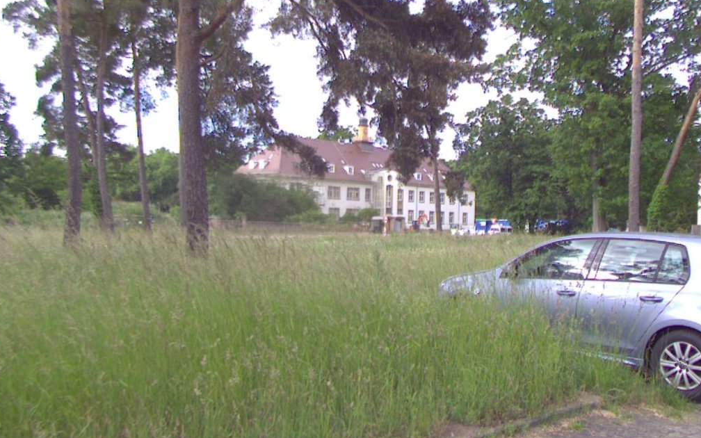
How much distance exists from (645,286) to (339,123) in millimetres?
9242

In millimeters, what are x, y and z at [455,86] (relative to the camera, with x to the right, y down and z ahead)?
(1423, -1718, 9291)

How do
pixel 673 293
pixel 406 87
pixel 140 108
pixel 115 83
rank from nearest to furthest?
1. pixel 673 293
2. pixel 406 87
3. pixel 140 108
4. pixel 115 83

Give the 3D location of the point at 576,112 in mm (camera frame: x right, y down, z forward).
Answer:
(18406, -8286, 55594)

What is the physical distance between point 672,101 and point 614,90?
18.3 ft

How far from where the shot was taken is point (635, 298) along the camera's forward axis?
6.48 metres

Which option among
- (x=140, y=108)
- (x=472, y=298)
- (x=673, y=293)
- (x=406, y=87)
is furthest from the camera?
(x=140, y=108)

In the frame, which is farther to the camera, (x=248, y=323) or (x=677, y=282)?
(x=677, y=282)

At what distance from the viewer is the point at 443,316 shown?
18.3ft

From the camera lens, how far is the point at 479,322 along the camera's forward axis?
5.78m

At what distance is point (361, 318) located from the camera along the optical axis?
17.0ft

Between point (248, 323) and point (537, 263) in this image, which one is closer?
point (248, 323)

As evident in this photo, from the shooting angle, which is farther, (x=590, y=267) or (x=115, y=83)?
(x=115, y=83)

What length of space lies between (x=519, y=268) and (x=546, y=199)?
73.9m

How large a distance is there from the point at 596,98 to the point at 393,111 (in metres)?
47.6

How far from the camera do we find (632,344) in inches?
253

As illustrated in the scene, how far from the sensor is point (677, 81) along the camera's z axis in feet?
195

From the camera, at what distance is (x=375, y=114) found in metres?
12.6

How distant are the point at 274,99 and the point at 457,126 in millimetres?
52338

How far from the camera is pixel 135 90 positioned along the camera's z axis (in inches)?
1854

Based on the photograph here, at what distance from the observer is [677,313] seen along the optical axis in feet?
20.2

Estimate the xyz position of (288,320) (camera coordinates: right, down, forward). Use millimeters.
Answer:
(-398, 639, 4522)

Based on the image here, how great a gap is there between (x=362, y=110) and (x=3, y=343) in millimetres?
10634
